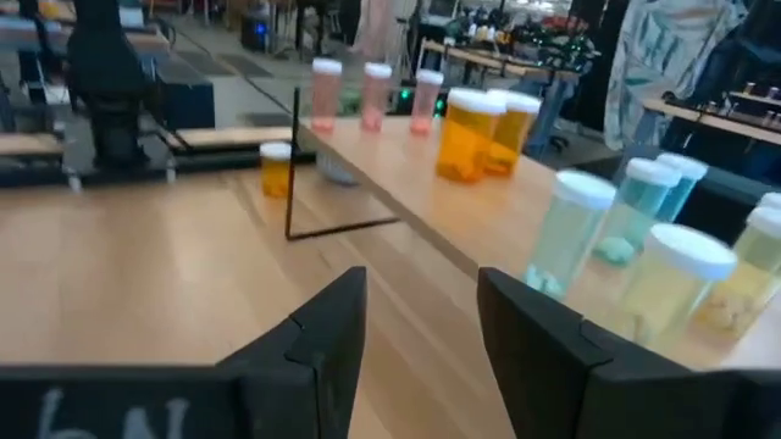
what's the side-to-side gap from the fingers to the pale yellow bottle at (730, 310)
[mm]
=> right: 161 mm
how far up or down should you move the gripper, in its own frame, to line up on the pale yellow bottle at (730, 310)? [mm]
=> down: 58 mm
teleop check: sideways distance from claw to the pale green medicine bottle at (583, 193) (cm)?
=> right: 7.5 cm
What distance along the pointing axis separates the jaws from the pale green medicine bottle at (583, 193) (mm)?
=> 71 mm
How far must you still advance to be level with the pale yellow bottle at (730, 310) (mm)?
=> 72 mm
